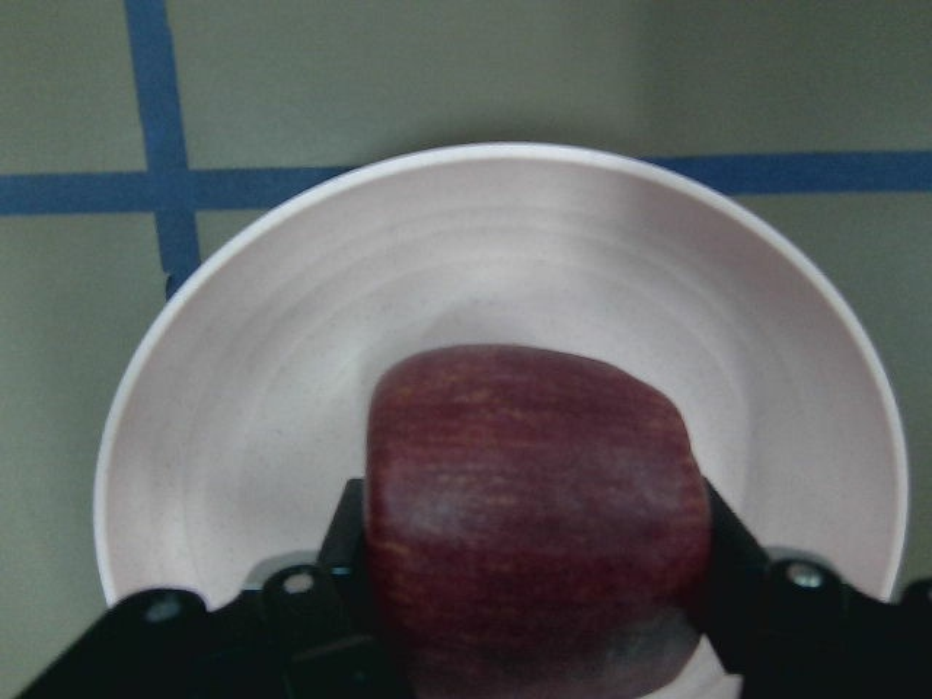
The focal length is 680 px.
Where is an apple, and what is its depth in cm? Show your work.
Pixel: (539, 527)
Edge pixels: (364, 522), (709, 522)
Size in the image = 709 - 364 = 345 px
Physical size ~ 6.3 cm
Distance = focal length * physical size / size in the image = 680 * 6.3 / 345 = 12.4 cm
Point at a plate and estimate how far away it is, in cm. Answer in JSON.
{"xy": [590, 254], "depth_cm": 16.2}
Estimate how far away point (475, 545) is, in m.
0.12
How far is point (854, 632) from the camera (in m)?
0.10
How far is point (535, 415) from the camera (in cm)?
12.6
